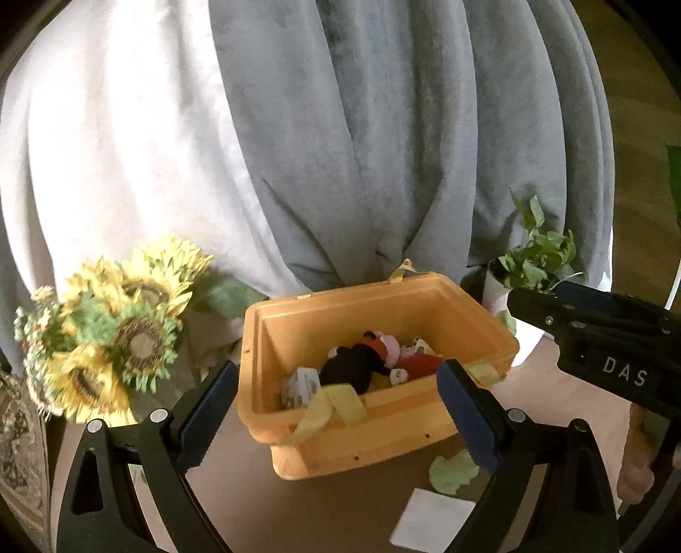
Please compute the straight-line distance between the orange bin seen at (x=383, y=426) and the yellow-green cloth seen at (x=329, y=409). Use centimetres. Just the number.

9.1

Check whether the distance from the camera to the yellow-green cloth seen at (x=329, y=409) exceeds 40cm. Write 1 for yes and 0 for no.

0

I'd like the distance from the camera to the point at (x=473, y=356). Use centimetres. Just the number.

29.7

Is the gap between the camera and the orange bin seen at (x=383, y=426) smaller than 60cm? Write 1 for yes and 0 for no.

1

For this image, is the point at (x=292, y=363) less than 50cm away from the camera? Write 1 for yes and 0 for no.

1

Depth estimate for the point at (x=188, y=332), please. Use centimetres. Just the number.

26.4

